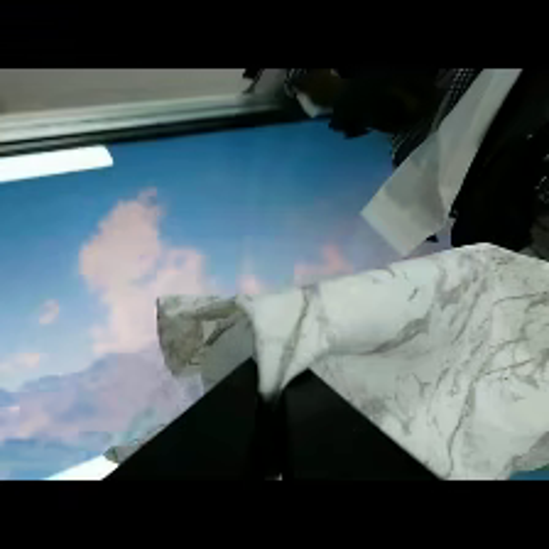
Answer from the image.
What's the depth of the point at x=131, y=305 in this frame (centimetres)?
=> About 82.6 cm.
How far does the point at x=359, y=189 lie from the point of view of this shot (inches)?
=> About 44.1 in.
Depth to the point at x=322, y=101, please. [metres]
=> About 1.178 m.
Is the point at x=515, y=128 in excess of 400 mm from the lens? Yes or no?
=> Yes.
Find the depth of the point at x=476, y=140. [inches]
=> About 35.7 in.
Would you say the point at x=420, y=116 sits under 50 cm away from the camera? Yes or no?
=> No.
